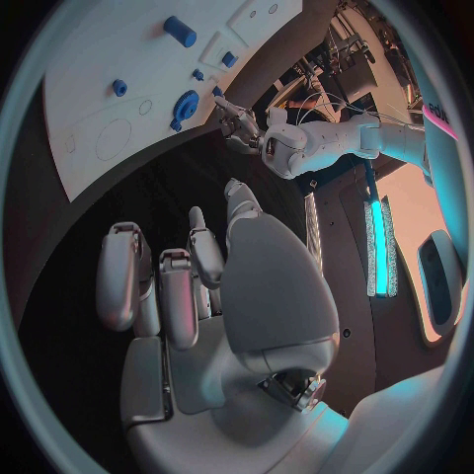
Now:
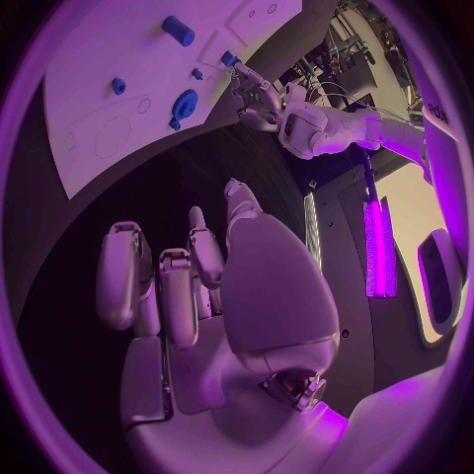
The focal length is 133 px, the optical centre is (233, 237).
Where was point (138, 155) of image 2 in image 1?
[139, 156]
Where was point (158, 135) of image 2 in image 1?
[159, 136]
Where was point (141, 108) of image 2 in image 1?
[142, 109]
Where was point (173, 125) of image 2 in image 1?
[174, 127]
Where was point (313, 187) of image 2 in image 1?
[314, 186]
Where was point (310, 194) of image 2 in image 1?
[311, 193]
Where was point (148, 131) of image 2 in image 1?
[149, 133]
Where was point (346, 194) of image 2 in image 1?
[346, 193]
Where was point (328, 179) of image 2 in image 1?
[328, 178]
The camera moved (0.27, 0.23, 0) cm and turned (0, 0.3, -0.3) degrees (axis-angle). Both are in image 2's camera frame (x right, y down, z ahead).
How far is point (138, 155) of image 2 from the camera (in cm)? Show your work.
Same point in image 1: (139, 156)
Lens distortion: too large to triangulate
Depth by eye ≈ 24.6 cm
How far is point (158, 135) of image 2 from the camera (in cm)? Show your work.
Same point in image 1: (159, 136)
Lens distortion: too large to triangulate
Depth by eye ≈ 23.6 cm
